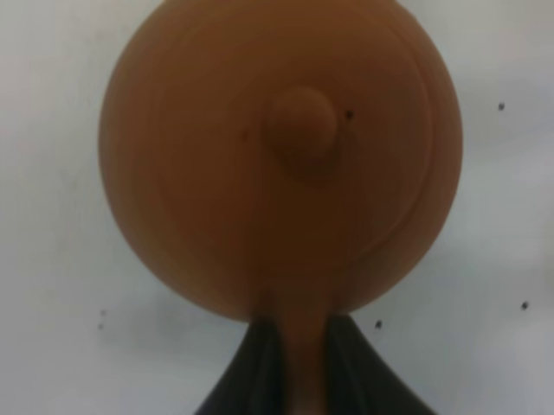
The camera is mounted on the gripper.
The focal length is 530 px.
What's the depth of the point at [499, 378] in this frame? 23.3 centimeters or so.
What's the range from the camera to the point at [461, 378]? About 22.9 centimeters.
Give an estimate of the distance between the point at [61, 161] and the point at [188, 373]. Somewhere around 9.3 centimeters.
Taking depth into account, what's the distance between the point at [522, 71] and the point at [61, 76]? My estimate is 17.5 centimeters.
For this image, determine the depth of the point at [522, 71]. I'd say 21.3 centimeters.
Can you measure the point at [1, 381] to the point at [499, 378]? Around 20.2 centimeters.
